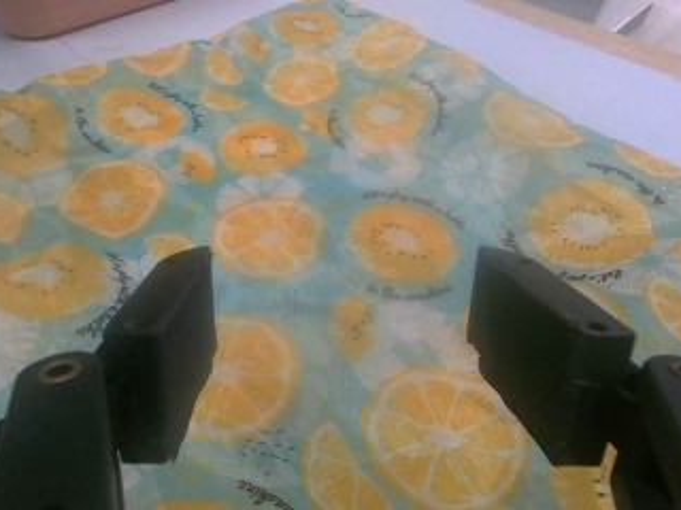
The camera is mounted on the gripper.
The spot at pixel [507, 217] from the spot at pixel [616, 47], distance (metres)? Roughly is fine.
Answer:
Best guess: 0.29 m.
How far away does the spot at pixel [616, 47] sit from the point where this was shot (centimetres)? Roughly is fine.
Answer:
The depth is 41 cm.
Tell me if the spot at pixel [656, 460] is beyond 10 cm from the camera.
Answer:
no
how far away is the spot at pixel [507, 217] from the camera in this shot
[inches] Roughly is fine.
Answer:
Around 8 in.
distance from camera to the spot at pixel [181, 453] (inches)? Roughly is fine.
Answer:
The camera is 5 in from the spot at pixel [181, 453].
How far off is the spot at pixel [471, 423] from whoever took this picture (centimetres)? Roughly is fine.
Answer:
15 cm or so.
